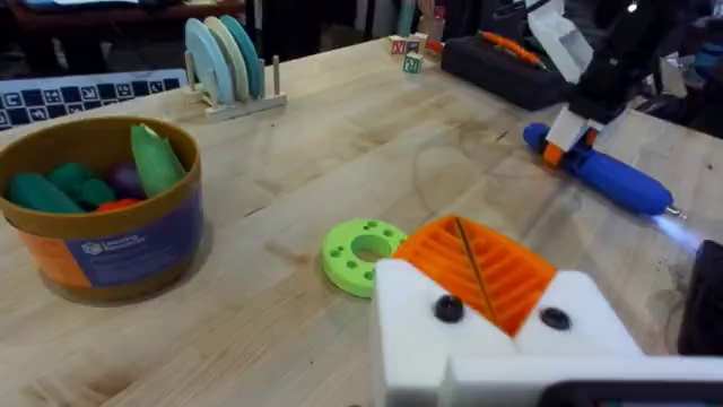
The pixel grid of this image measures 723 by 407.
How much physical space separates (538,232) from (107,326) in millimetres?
426

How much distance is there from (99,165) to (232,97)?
0.248 meters

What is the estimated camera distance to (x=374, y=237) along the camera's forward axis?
0.397 meters

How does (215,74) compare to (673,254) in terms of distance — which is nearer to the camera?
(673,254)

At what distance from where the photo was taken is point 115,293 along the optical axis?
313 mm

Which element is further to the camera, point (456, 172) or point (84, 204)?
point (456, 172)

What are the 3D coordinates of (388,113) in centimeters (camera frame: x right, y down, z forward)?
(4.8, -15.2, 66.4)

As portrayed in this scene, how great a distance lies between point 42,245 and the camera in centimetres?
27.8

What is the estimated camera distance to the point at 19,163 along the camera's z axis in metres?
0.311

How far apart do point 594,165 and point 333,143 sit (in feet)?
1.135

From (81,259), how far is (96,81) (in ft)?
4.439

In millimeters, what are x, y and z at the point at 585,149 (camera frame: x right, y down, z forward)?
(302, -77, 547)

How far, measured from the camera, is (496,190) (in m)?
0.523

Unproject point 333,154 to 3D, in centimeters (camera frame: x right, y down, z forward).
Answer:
(-3.3, -7.1, 54.6)

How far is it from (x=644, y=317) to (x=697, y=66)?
5.170 feet

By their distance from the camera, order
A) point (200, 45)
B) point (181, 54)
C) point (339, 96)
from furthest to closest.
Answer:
1. point (181, 54)
2. point (339, 96)
3. point (200, 45)

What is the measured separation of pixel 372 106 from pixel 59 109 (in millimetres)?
1202

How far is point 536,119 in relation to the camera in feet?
2.350

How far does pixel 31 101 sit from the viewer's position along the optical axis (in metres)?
1.289

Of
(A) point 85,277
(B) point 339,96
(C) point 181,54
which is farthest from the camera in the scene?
(C) point 181,54

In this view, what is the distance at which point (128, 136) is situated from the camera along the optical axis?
36.7 centimetres

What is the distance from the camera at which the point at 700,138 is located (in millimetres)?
749

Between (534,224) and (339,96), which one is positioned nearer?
(534,224)
